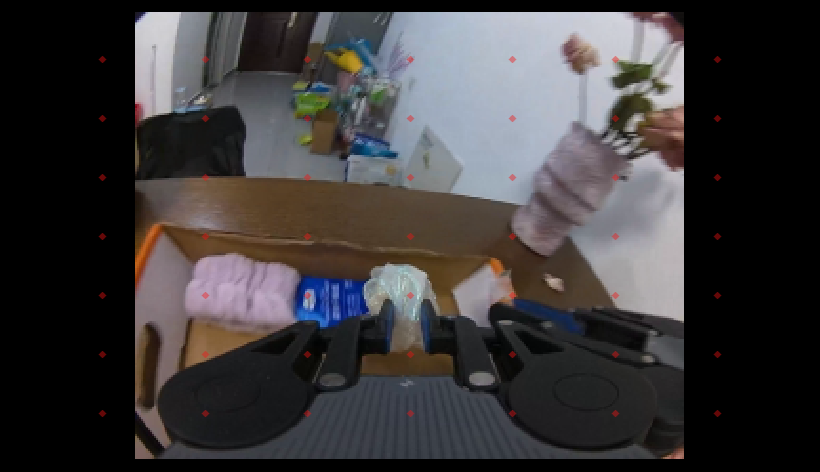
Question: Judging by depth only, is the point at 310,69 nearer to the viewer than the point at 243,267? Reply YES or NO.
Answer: NO.

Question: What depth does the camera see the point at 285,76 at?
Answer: 297.0 centimeters.

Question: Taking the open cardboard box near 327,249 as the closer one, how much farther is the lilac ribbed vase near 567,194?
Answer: 14.3 centimeters.

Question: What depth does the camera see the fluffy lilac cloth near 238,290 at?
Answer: 16.2 centimeters.

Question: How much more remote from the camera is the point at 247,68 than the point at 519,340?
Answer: 268.8 centimeters.

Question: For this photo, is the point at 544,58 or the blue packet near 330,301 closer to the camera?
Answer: The blue packet near 330,301.

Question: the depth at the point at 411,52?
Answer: 139.6 centimeters.

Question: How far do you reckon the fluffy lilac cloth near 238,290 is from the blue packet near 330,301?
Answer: 7.8 centimeters.

